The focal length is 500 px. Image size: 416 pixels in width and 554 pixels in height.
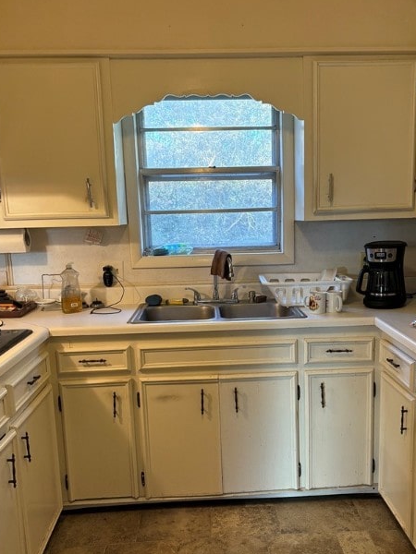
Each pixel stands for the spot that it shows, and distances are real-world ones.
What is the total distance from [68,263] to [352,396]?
1688 millimetres

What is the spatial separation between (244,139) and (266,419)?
1.57m

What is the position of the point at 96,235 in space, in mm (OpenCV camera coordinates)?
(-623, -228, 2855)

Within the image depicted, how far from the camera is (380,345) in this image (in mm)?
2310

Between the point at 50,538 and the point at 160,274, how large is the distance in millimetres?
1432

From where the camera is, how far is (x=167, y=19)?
8.19 ft

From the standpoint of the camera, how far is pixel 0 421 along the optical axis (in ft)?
5.69

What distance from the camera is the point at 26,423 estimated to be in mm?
1972

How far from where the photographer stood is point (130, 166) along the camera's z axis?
2813 millimetres

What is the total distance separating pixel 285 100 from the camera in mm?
2558

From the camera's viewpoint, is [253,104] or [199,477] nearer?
[199,477]

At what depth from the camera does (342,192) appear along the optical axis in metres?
2.59

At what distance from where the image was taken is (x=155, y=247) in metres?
2.97

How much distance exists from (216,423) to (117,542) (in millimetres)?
685

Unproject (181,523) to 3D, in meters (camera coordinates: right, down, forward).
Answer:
(-0.13, 1.17, 2.32)

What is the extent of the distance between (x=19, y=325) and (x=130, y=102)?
1.21 meters

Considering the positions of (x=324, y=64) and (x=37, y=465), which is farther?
(x=324, y=64)

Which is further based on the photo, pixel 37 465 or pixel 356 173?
pixel 356 173

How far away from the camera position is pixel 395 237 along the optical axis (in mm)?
2880

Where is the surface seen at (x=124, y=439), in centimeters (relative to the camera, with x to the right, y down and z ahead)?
(-40, 77, 236)

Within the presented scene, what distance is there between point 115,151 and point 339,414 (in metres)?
1.72
